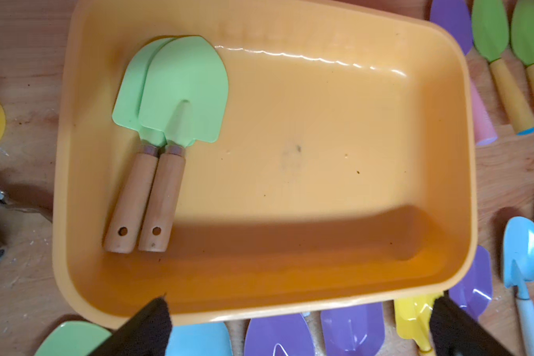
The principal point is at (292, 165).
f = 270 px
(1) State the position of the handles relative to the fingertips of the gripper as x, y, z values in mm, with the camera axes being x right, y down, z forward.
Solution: (-117, -20, 131)
